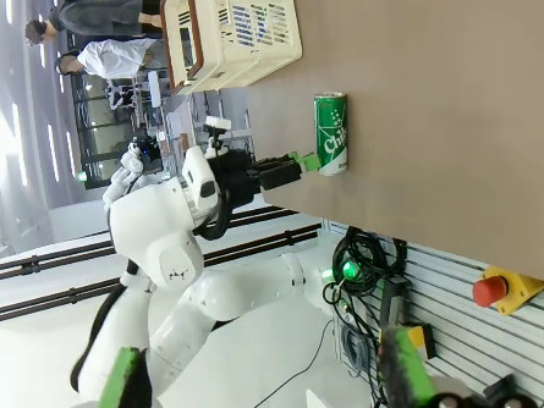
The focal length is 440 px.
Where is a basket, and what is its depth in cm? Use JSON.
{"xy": [241, 11], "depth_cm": 74.5}
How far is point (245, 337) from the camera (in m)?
1.98
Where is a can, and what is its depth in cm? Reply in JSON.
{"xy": [331, 132], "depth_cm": 70.8}
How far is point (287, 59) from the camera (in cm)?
82.9
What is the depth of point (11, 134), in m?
4.38
